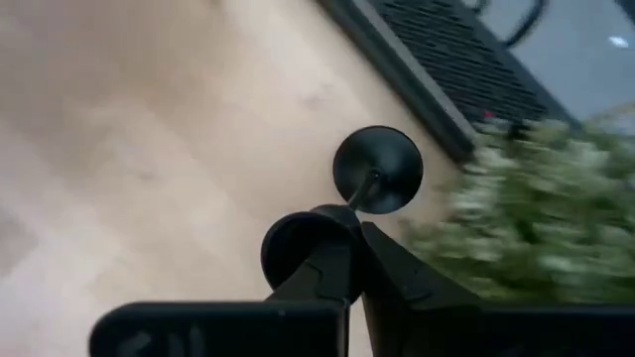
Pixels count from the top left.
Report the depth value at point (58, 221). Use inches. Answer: Around 10.4 inches.
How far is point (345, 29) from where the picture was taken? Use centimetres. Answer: Around 28.2 centimetres.
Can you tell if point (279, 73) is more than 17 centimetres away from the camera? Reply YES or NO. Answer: YES.
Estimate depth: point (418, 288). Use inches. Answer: Around 2.5 inches.
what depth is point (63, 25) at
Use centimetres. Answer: Around 26.2 centimetres.
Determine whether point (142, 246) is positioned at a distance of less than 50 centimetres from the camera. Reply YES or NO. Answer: YES.
